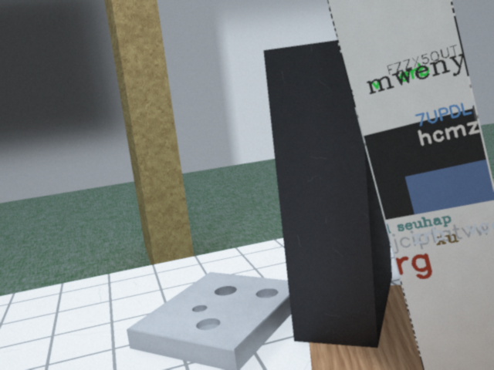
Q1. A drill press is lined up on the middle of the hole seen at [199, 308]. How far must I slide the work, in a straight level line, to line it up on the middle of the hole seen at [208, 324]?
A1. 19 millimetres.

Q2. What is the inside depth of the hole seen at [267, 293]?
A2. 4 millimetres.

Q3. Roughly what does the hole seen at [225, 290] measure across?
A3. 12 millimetres.

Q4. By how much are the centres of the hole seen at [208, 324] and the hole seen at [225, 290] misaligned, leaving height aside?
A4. 38 millimetres.

